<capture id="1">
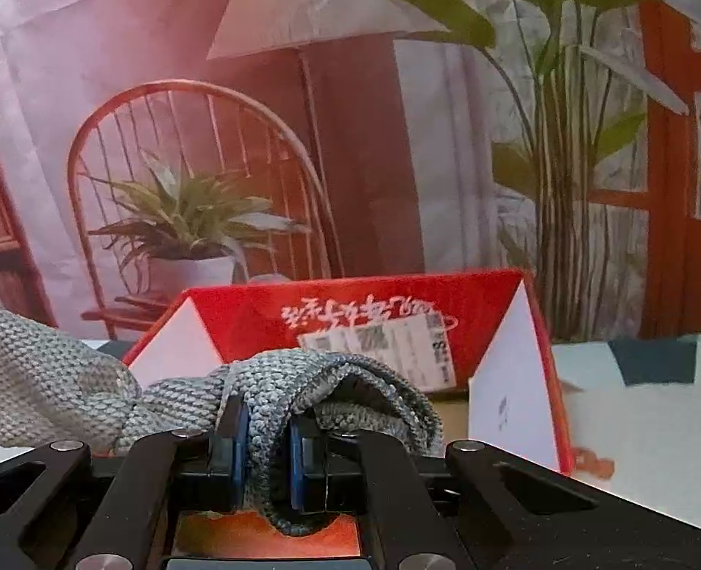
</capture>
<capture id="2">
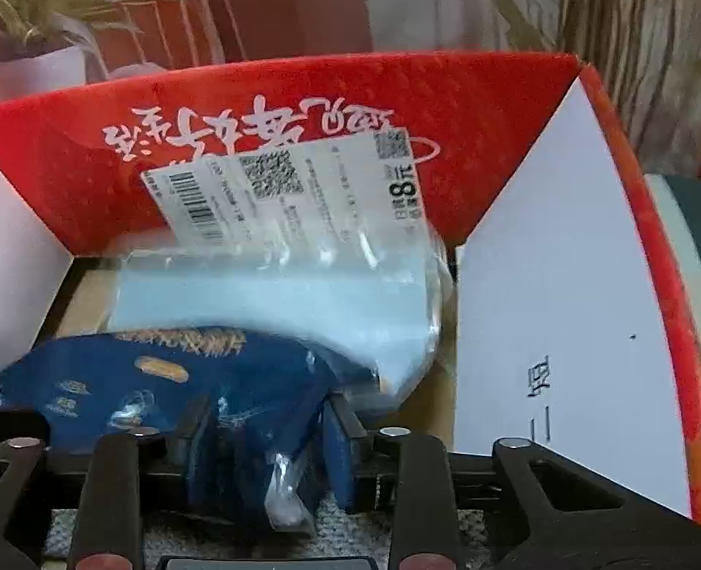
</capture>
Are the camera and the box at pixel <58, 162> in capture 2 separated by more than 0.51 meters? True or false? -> False.
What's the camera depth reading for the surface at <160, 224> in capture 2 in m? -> 0.280 meters.
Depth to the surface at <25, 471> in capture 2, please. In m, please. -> 0.070 meters.
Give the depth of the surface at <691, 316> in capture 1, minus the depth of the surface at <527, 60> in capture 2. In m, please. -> 0.443 meters.
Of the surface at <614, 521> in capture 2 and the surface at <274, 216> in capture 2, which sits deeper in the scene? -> The surface at <274, 216> in capture 2.
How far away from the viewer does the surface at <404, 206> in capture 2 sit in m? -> 0.255 meters.
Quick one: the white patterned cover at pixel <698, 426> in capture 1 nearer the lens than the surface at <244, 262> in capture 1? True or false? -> True.
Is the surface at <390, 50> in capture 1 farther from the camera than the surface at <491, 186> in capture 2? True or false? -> True.
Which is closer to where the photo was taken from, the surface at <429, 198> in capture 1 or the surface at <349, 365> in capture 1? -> The surface at <349, 365> in capture 1.
